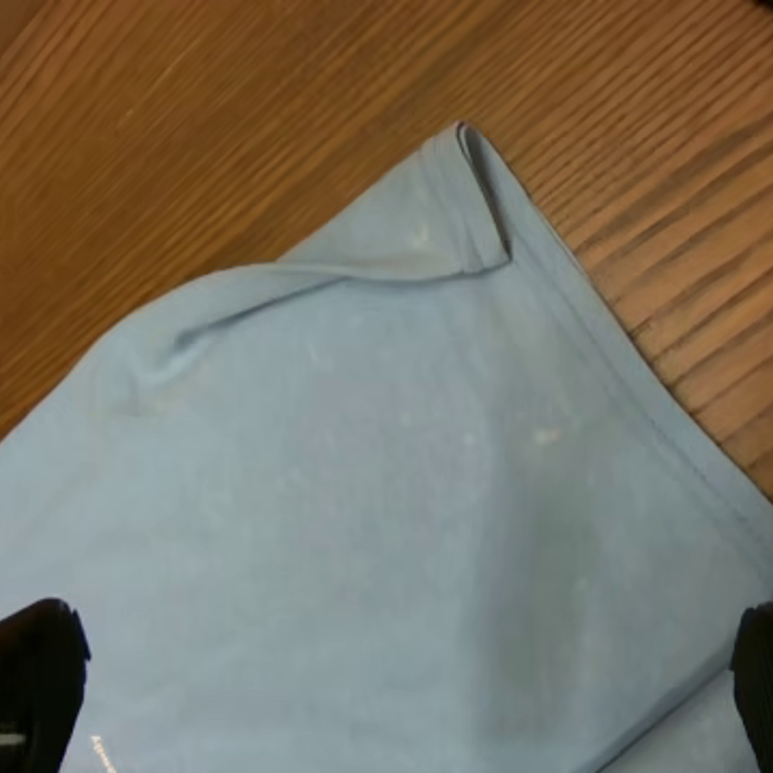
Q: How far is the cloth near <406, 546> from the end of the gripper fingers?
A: 14.1 centimeters
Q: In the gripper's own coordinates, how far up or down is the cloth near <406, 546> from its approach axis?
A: down 7.6 centimeters
